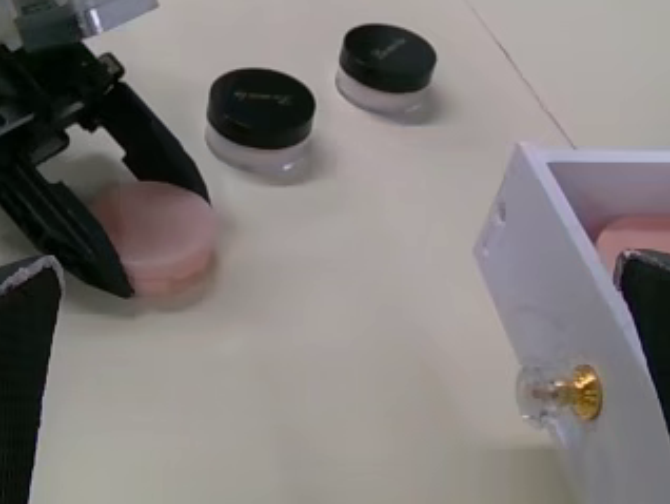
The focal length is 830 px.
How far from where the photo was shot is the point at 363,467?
296 mm

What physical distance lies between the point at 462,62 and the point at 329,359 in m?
0.255

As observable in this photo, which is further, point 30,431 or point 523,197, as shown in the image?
point 523,197

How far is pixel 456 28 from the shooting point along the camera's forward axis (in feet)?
1.771

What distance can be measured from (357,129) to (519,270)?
0.673ft

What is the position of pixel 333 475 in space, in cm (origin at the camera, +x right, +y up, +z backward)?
(-0.1, -7.6, -29.1)

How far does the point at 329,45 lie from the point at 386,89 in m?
0.067

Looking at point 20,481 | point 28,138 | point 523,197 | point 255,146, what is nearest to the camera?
point 20,481

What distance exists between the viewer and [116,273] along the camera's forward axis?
321mm

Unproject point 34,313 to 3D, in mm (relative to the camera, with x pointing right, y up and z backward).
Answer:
(-34, -7, -92)

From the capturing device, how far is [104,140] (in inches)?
15.43

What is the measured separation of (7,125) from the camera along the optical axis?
11.98 inches

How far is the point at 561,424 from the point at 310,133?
217mm

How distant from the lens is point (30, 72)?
31.9 centimetres

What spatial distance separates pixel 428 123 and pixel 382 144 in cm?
3.8

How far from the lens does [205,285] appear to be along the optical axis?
34.0cm

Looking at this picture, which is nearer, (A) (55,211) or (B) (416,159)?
(A) (55,211)

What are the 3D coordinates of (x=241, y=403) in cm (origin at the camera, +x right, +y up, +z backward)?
(-3.4, -5.4, -30.5)

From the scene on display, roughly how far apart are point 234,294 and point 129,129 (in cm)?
8.6

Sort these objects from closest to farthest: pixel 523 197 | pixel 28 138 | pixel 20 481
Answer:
pixel 20 481, pixel 523 197, pixel 28 138

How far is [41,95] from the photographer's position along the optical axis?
316 millimetres

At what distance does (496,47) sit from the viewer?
533 millimetres

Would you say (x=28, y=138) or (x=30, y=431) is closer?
(x=30, y=431)
